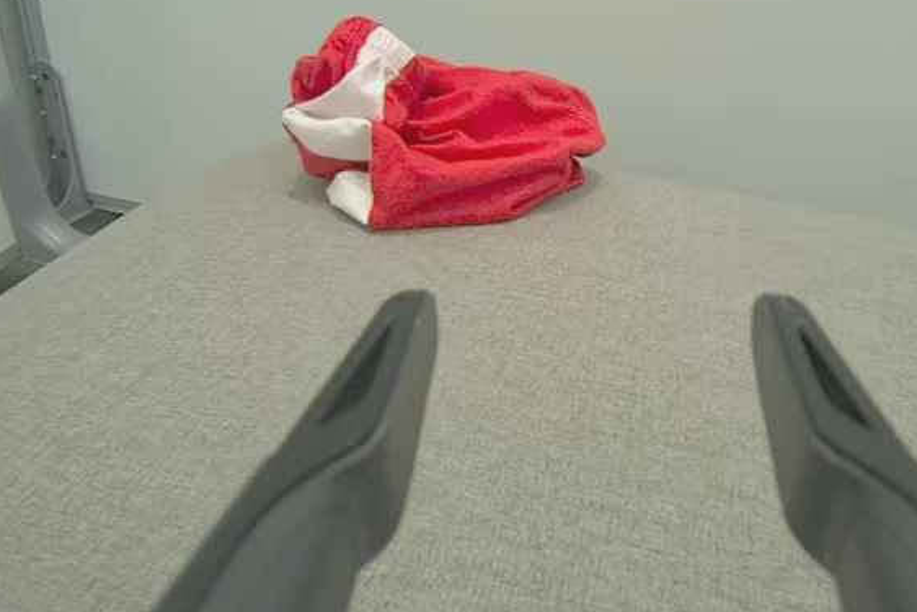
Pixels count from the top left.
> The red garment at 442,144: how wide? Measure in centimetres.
Maybe 15.0 cm.
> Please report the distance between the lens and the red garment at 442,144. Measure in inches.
Somewhere near 16.2 in.
